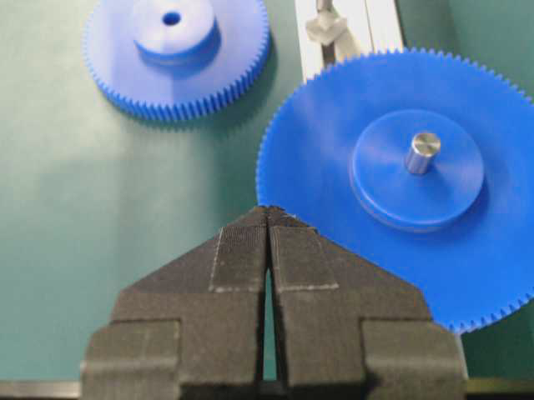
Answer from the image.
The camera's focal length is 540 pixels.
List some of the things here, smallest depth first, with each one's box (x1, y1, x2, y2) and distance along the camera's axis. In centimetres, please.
- metal shaft: [405, 132, 441, 175], 22.8 cm
- large blue gear: [256, 50, 534, 332], 24.1 cm
- small blue gear: [83, 0, 270, 122], 32.7 cm

